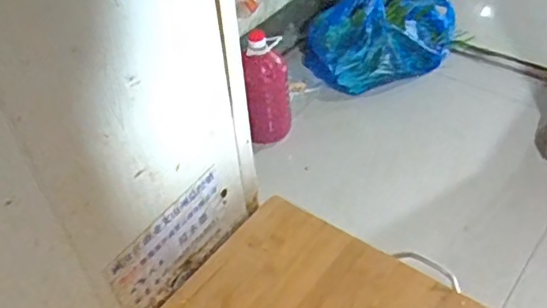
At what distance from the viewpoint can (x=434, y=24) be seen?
2021 mm

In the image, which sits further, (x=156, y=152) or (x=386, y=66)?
(x=386, y=66)

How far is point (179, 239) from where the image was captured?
577 millimetres

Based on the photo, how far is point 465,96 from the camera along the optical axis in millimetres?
1849

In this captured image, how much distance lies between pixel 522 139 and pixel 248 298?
1.313 m

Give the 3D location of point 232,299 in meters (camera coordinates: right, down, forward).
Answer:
(-0.042, 0.146, 0.586)

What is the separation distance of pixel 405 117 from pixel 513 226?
461mm

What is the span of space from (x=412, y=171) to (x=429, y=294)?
117.5cm

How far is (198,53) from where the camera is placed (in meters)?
0.499

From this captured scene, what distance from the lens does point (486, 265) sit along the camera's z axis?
1.579 metres

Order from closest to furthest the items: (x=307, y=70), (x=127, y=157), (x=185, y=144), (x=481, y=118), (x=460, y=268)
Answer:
(x=127, y=157)
(x=185, y=144)
(x=460, y=268)
(x=481, y=118)
(x=307, y=70)

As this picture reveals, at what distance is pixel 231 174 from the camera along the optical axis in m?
0.613

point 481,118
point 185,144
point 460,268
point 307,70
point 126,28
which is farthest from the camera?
point 307,70

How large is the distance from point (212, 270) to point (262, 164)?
108.8 centimetres

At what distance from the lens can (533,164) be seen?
1.612m

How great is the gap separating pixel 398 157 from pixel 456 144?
0.557ft

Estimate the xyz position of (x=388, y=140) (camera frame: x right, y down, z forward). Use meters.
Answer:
(0.352, -0.042, 1.794)

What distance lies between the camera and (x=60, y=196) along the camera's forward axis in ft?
1.406

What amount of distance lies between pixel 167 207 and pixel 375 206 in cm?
121.3

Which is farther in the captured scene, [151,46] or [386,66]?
[386,66]

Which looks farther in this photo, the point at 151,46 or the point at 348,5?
the point at 348,5

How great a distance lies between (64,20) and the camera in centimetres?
37.0

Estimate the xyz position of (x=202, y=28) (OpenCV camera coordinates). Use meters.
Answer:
(-0.060, -0.105, 0.493)
